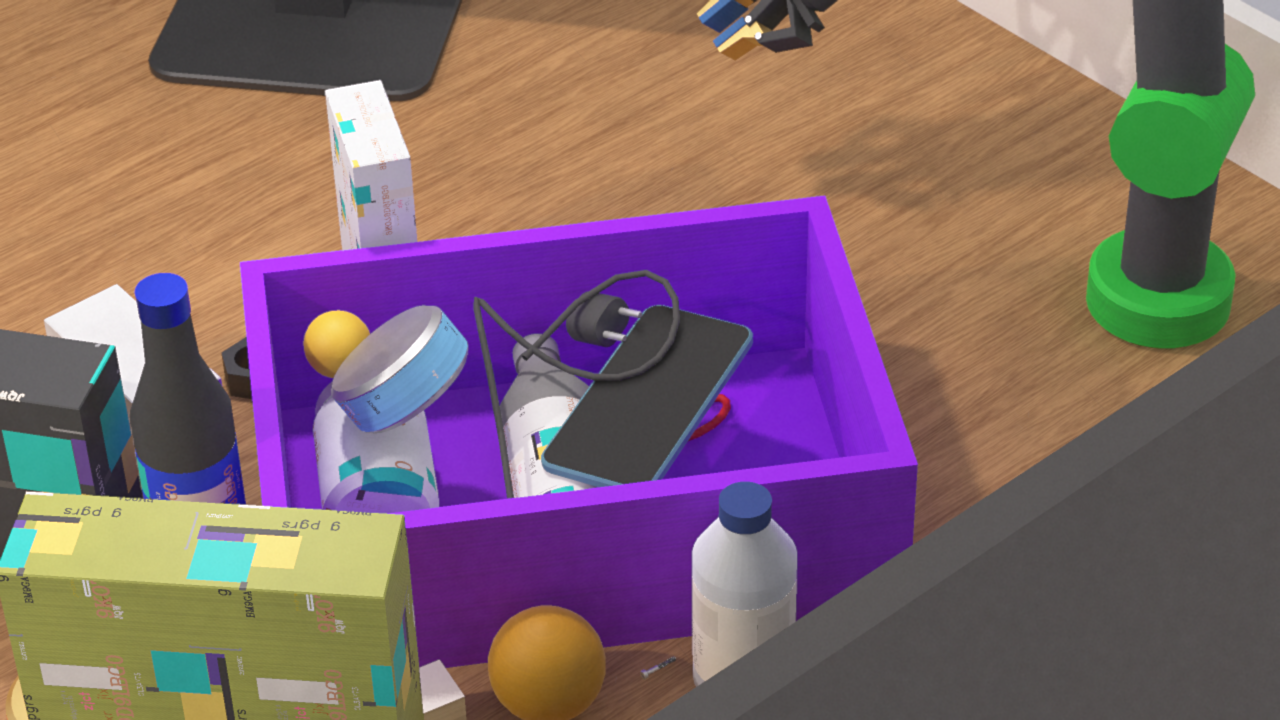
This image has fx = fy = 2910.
The depth of the plug located at 600,320 is 1.84 m.
The scene depth at the ball located at 546,664 is 1.66 m.
From the viewpoint of this photo, the surface at 747,332 is 1.83 m away.
The distance from the camera to the surface at 1111,188 is 2.09 m.
The distance from the camera to the surface at 337,232 is 2.06 m.
